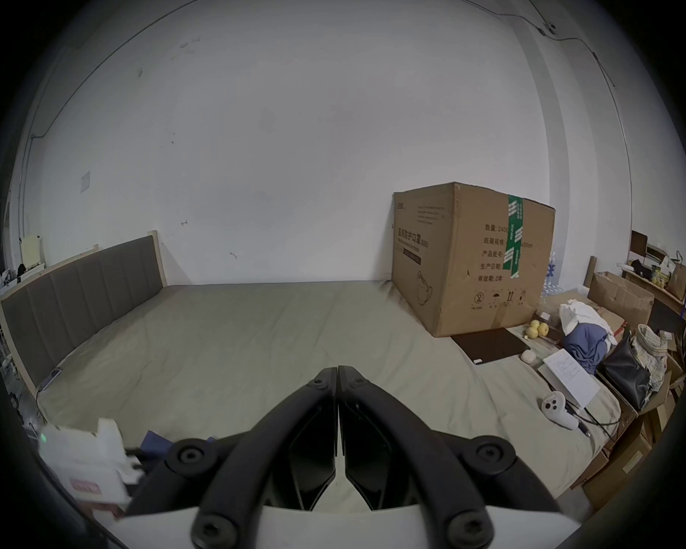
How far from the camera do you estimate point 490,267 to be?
1.913 feet

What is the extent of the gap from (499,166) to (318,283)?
1434 mm

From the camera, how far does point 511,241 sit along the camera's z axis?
55.9 cm

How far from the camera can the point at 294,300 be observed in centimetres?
93.6

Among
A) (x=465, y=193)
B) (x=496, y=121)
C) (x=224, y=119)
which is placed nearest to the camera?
(x=465, y=193)

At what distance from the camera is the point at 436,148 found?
1.019 meters

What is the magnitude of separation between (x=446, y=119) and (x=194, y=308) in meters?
1.726

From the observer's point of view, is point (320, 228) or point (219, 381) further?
point (320, 228)

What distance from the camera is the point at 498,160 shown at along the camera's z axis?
1.042 metres

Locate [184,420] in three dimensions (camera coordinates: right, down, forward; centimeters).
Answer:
(-35.6, 32.5, 30.4)

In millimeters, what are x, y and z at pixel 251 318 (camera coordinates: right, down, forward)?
(-359, 174, 766)

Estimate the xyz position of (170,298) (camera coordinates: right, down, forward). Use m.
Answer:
(-0.963, 0.131, 0.914)

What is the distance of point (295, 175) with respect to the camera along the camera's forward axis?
102.7cm

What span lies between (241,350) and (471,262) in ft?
2.509

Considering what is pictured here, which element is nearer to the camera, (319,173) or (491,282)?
(491,282)

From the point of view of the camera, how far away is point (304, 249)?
45.41 inches

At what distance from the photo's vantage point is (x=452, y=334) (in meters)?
0.657

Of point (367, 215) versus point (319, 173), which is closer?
point (319, 173)

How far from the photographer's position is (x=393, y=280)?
1192 mm

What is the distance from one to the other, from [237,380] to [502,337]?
871 mm

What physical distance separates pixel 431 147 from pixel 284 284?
116.4 centimetres

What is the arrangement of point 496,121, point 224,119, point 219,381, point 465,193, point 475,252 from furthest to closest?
1. point 496,121
2. point 224,119
3. point 475,252
4. point 465,193
5. point 219,381

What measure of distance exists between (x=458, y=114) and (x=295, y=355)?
1559mm
